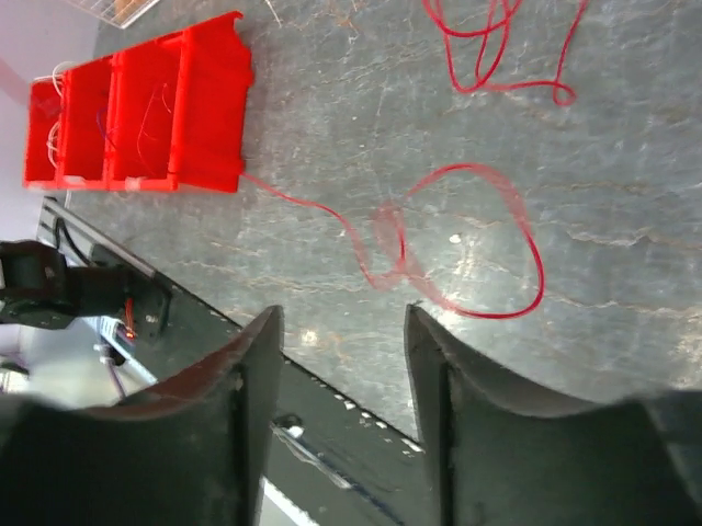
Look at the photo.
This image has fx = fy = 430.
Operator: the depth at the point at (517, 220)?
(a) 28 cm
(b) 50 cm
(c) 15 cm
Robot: (a)
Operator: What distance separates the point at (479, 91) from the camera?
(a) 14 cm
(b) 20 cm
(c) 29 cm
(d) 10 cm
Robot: (c)
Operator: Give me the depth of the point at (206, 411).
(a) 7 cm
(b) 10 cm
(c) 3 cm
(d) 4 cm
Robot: (a)
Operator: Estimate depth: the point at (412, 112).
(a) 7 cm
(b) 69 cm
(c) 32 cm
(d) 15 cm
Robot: (c)
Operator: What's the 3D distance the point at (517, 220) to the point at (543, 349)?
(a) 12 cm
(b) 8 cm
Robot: (b)
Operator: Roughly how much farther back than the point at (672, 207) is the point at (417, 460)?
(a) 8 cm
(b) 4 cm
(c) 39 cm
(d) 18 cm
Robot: (a)
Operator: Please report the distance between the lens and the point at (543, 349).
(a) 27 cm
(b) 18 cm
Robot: (a)
